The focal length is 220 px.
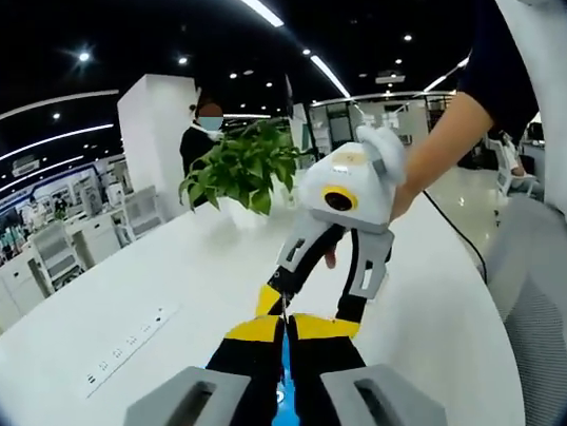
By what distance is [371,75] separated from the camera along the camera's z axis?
4478 millimetres

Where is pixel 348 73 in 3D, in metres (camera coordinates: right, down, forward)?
(1.533, -3.313, 4.364)

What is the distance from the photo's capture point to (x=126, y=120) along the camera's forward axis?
2694mm

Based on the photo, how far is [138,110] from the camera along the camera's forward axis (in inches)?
99.19

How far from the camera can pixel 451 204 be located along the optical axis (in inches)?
98.97

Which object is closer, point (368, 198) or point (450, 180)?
point (368, 198)

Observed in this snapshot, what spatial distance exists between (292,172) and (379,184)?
0.552m

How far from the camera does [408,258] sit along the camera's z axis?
0.398 meters

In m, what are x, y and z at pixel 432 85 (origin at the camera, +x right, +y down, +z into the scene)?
(3.830, -3.276, 4.062)

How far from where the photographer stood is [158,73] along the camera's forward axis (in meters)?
2.668

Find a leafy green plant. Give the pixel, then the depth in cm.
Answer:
(242, 167), 58.9 cm

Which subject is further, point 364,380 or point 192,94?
point 192,94

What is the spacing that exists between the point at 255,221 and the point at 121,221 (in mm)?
2285

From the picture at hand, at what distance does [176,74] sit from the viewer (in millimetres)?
2911

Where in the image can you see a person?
(197, 138)

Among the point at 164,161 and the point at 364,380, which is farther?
the point at 164,161

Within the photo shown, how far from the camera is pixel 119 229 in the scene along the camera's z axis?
205.5 cm

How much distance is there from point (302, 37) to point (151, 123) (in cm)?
272.4

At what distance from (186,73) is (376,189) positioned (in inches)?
161.80
